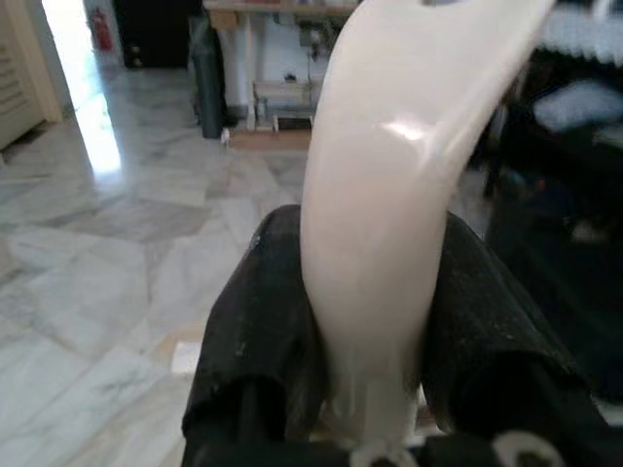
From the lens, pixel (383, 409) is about 3 inches away.
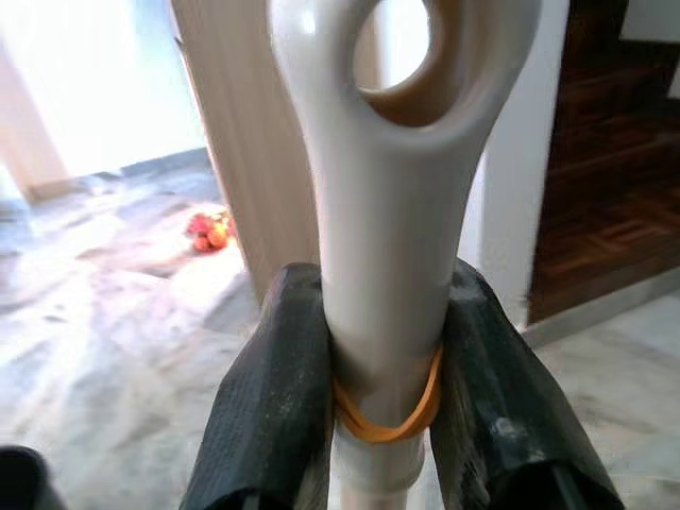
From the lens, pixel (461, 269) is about 3 inches away.
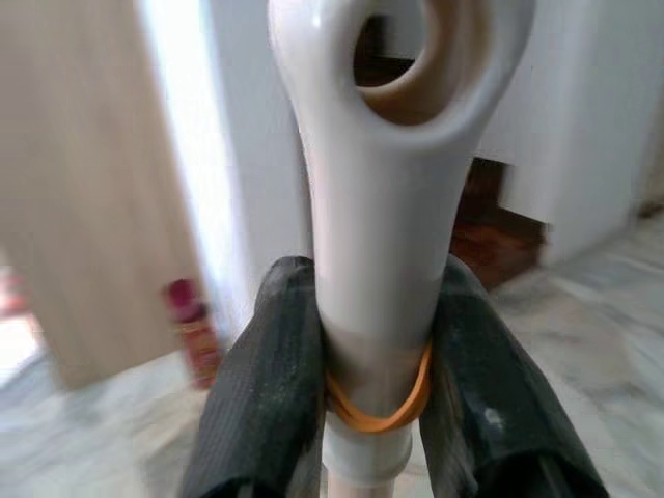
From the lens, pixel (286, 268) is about 3 inches away.
